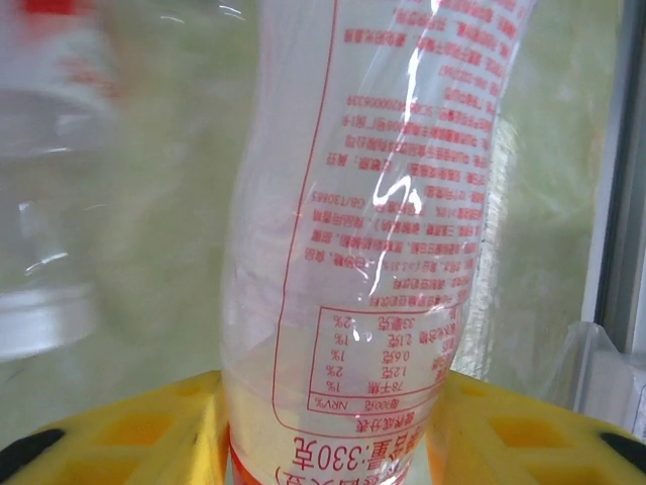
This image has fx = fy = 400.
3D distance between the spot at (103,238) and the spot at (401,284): 14.3 cm.
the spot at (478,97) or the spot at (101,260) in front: The spot at (478,97).
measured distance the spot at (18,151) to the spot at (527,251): 21.1 cm.
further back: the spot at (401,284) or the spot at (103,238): The spot at (103,238).
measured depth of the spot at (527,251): 15.8 cm.
